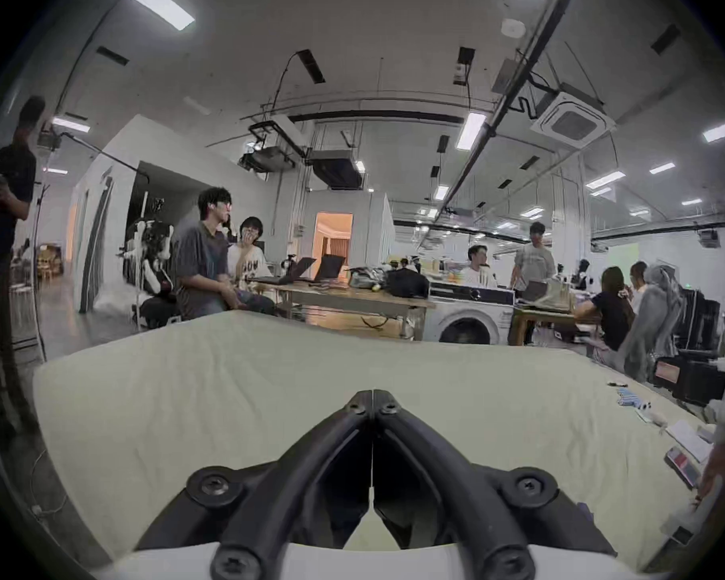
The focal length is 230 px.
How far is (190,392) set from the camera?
37.7 cm

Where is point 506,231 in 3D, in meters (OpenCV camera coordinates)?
(5.519, -2.259, 7.456)

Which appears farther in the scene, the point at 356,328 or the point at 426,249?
the point at 426,249

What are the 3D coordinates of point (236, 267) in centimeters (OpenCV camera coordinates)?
(-104.0, -19.0, 169.2)

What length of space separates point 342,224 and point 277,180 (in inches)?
90.77

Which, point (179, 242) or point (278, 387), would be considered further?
point (179, 242)

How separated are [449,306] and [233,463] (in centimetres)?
130.7

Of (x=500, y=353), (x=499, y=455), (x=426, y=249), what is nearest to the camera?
(x=499, y=455)

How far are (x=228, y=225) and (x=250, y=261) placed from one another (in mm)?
1985

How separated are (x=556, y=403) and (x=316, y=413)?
25.21 inches

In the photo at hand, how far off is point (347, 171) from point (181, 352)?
5.600 m

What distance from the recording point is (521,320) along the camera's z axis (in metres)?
1.289

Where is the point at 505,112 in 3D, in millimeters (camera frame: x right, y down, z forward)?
(2241, -2848, 2395)

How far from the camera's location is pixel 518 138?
4465mm

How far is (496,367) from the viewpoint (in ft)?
2.377

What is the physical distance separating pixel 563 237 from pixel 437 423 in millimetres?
7084

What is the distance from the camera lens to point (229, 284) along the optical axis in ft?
4.660

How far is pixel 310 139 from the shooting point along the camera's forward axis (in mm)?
5248

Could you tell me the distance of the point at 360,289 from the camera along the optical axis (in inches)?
56.47

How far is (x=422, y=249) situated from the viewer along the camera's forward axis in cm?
786.7

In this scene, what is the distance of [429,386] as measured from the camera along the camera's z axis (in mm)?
584

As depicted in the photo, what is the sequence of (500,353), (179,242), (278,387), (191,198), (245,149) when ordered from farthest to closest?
(245,149) → (191,198) → (179,242) → (500,353) → (278,387)

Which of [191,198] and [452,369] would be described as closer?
[452,369]
